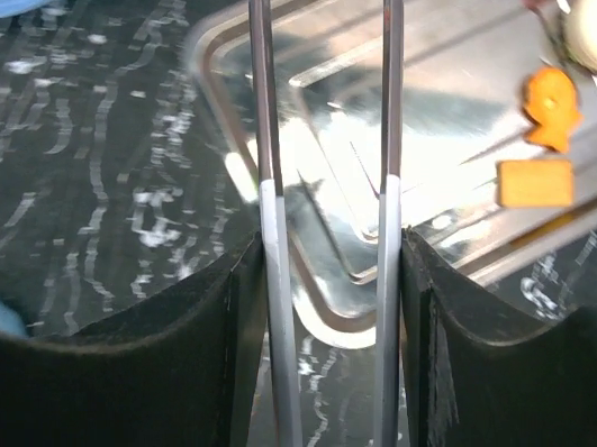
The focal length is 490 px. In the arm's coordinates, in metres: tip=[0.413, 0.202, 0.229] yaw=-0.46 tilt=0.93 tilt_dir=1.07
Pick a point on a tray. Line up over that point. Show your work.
Tray: at (481, 15)
Spot straight below the gripper: (328, 221)
Error right in the picture ≈ 0.116 m
Error up in the picture ≈ 0.155 m
Picture right, in the arm's axes = (cos(yaw), sin(yaw)) = (cos(-0.46), sin(-0.46)) = (0.896, -0.444)
Picture up, in the arm's axes = (-sin(yaw), cos(yaw)) = (0.444, 0.896)
Move = error right × picture right + error up × picture up = 0.116 × (0.896, -0.444) + 0.155 × (0.444, 0.896) = (0.173, 0.087) m
New position = tip + move = (0.413, 0.202) + (0.173, 0.087) = (0.586, 0.289) m
Distance to move = √(0.173² + 0.087²) = 0.194 m
Lined up already (within 0.02 m)? 0.194 ≥ 0.02, so no
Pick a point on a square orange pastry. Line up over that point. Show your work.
Square orange pastry: at (534, 182)
Spot straight below the gripper: (328, 221)
Error right in the picture ≈ 0.153 m
Error up in the picture ≈ 0.028 m
Picture right, in the arm's axes = (cos(yaw), sin(yaw)) = (cos(-0.46), sin(-0.46)) = (0.896, -0.444)
Picture up, in the arm's axes = (-sin(yaw), cos(yaw)) = (0.444, 0.896)
Move = error right × picture right + error up × picture up = 0.153 × (0.896, -0.444) + 0.028 × (0.444, 0.896) = (0.150, -0.043) m
New position = tip + move = (0.413, 0.202) + (0.150, -0.043) = (0.563, 0.159) m
Distance to move = √(0.150² + (-0.043)²) = 0.156 m
Lined up already (within 0.02 m)? 0.156 ≥ 0.02, so no
